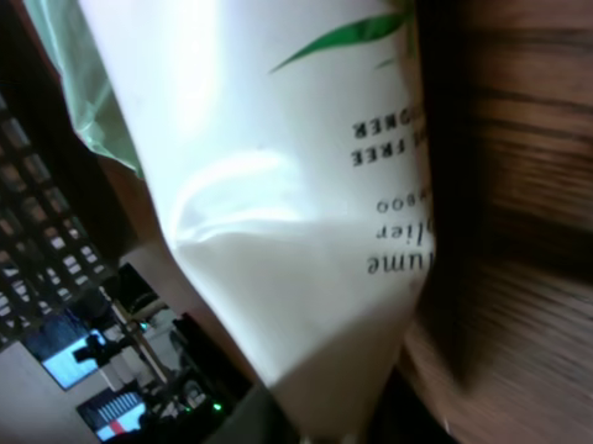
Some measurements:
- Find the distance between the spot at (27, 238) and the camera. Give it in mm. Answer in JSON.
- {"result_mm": 425}
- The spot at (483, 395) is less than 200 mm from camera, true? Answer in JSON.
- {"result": true}
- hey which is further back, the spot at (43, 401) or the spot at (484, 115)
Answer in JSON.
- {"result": "spot at (43, 401)"}
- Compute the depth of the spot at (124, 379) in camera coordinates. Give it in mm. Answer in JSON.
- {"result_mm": 2340}
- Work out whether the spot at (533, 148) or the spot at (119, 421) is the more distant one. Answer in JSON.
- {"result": "spot at (119, 421)"}
